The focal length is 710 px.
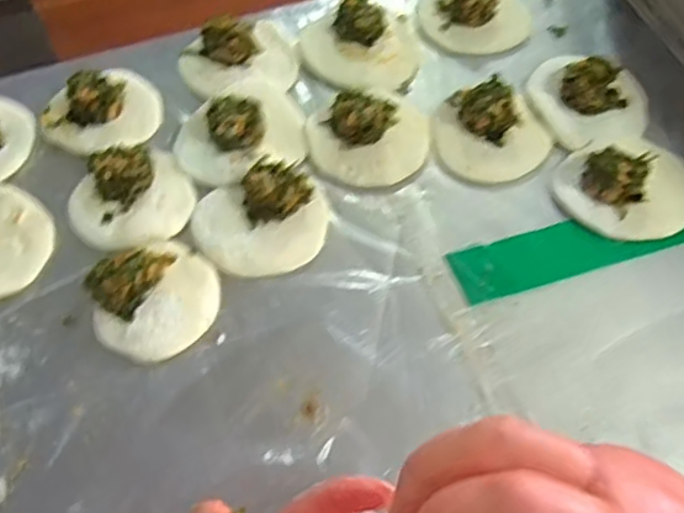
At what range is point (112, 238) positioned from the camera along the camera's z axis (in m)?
0.513

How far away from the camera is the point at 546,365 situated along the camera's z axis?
0.469 metres

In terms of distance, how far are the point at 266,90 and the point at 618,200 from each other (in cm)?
28.5

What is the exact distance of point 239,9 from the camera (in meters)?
1.240

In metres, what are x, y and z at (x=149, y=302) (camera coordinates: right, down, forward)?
(-0.133, 0.032, 0.484)

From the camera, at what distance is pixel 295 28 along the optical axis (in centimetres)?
62.1

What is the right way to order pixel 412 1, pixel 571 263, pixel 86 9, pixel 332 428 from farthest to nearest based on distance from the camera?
pixel 86 9 > pixel 412 1 > pixel 571 263 > pixel 332 428

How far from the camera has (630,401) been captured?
0.463 metres

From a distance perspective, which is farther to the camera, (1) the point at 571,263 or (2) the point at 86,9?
(2) the point at 86,9

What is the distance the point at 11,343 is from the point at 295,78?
303 mm

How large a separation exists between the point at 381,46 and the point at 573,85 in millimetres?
163

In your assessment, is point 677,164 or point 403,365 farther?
point 677,164

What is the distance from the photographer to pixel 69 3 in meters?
1.076

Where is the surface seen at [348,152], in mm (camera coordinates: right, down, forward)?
(5, -81, 552)

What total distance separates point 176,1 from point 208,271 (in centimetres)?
82.2

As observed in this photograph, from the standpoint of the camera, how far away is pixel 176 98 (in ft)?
1.913

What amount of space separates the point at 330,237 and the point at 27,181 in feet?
0.790

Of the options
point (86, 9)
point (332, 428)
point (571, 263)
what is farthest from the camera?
point (86, 9)

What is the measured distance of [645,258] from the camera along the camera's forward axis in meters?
0.505

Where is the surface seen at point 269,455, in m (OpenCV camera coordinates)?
(-0.046, 0.124, 0.440)

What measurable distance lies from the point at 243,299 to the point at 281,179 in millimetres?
92

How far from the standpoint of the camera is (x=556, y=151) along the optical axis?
21.70 inches

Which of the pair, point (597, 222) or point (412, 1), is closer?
point (597, 222)
